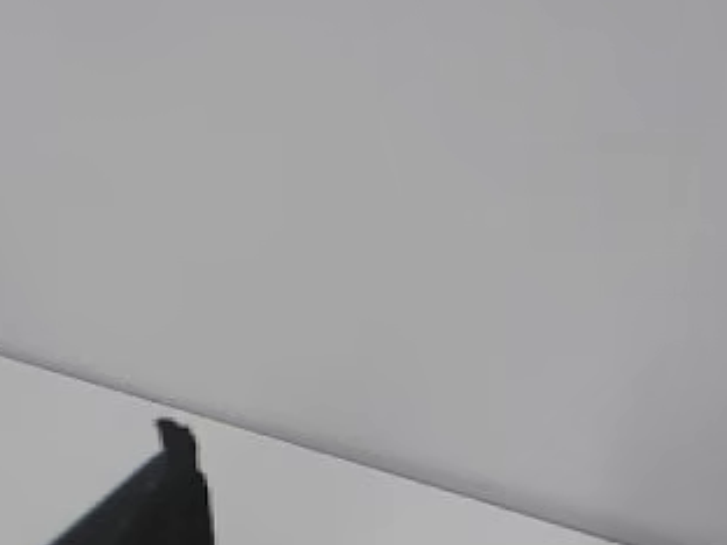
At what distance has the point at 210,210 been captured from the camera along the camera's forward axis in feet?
1.564

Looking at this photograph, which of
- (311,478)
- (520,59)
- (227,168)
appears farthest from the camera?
(311,478)

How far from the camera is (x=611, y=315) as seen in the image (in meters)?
0.414

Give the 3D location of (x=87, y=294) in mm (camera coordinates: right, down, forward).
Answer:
(-125, 10, 548)

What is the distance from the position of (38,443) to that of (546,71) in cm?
31.7

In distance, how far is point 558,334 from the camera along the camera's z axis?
0.432m

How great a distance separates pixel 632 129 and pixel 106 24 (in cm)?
20.2

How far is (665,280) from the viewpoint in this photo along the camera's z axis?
394 mm

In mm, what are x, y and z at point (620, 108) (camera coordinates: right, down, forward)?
(82, -53, 360)

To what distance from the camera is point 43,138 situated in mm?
496

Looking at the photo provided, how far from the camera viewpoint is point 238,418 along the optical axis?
21.92 inches

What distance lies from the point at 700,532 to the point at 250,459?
20.6cm

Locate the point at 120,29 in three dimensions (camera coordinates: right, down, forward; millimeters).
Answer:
(-89, -90, 439)

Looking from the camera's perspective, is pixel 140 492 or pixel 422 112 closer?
pixel 140 492

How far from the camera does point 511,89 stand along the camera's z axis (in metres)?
0.375

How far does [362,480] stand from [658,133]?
0.766ft

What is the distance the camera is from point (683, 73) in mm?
343

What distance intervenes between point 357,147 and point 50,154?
0.491 ft

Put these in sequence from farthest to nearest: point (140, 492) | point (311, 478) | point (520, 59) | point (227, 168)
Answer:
point (311, 478), point (227, 168), point (520, 59), point (140, 492)

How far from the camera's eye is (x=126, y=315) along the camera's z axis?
1.786 ft

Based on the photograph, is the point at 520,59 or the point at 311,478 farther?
the point at 311,478

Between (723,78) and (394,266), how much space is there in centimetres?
15.8
